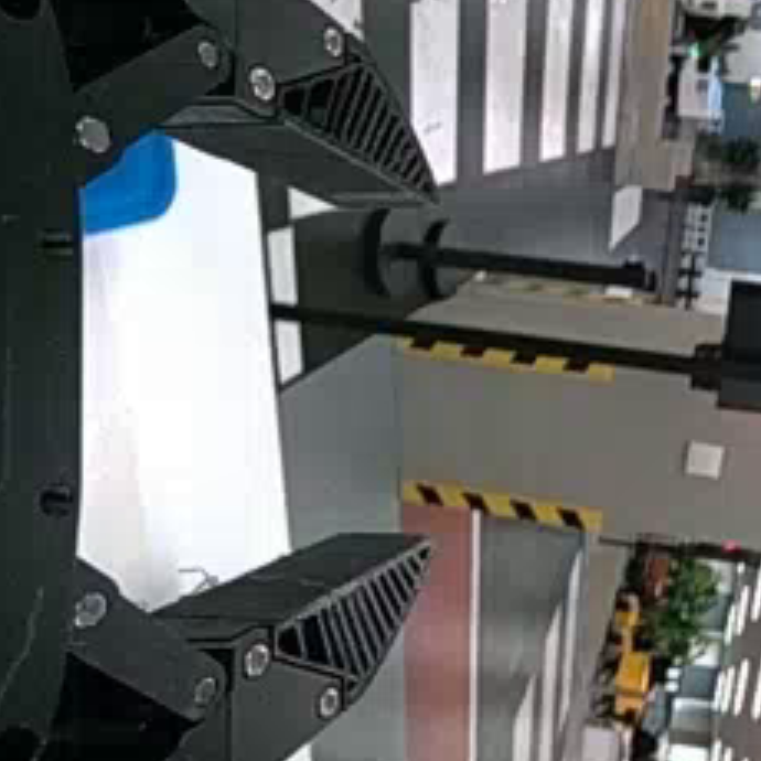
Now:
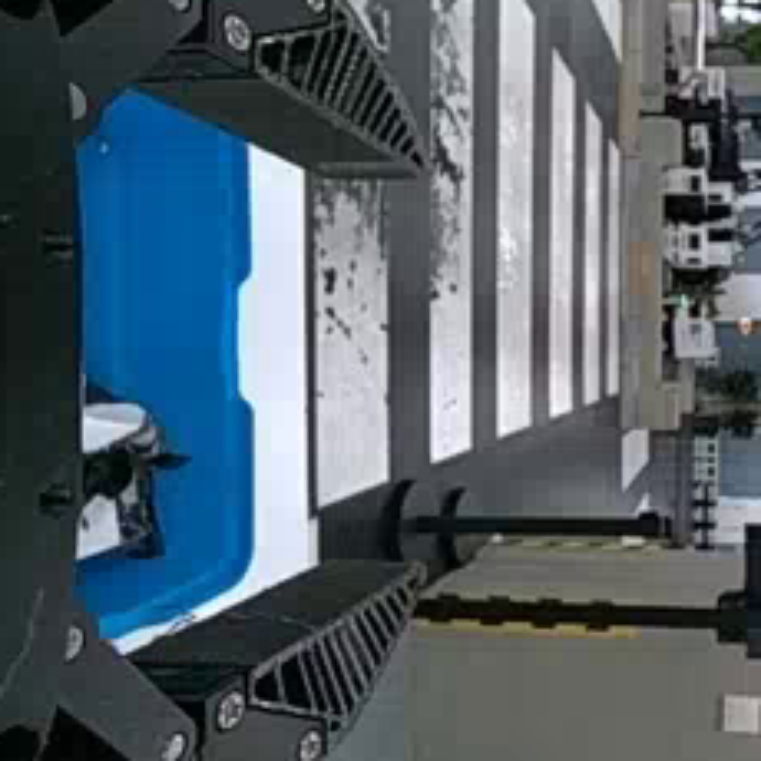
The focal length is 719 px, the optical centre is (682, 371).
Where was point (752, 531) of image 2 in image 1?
[738, 288]
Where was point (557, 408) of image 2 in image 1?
[548, 151]
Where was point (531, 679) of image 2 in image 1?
[508, 410]
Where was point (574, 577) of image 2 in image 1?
[556, 319]
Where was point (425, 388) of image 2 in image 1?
[405, 105]
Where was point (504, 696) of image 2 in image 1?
[482, 422]
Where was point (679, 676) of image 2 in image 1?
[650, 421]
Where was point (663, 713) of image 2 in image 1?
[631, 451]
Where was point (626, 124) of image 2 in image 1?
out of view
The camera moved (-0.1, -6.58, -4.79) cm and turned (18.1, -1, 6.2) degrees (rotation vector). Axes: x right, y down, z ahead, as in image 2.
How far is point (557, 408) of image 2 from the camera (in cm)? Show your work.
Match in image 1: (548, 151)
Lens distortion: small
Without the rotation = (548, 151) rotated by (-18.1, 1, -6.2) degrees = (556, 399)
Parallax in y = 399 - 408 = -9 px, too small to triangulate
Depth ≈ 453.9 cm
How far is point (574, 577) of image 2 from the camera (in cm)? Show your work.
Match in image 1: (556, 319)
Lens distortion: small
Without the rotation = (556, 319) rotated by (-18.1, 1, -6.2) degrees = (573, 563)
Parallax in y = 563 - 577 = -14 px
Pixels from centre = 563 - 371 = 192 px
Depth = (focal length · move down - pixels from centre · move ahead) / parallax = (719 · (-6.58) - 192 · (-4.79)) / (-14) = (-4731.02 - (-919.68)) / (-14) = -3811.34 / (-14) = 272.2 cm
